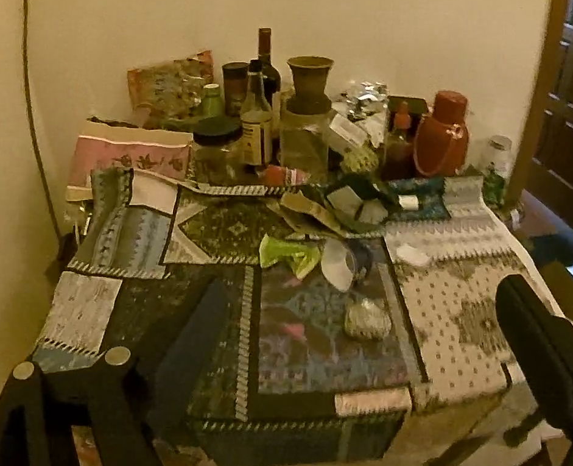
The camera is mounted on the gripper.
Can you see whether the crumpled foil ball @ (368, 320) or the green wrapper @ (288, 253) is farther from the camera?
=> green wrapper
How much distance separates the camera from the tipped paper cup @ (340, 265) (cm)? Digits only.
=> 50.1
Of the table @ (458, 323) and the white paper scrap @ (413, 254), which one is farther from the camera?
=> white paper scrap
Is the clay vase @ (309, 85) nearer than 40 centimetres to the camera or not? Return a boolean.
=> false
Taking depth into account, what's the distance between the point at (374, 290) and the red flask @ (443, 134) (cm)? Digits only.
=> 31.5
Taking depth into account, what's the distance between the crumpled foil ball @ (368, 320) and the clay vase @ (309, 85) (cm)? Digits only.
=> 40.8
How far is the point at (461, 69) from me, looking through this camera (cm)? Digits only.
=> 83.6
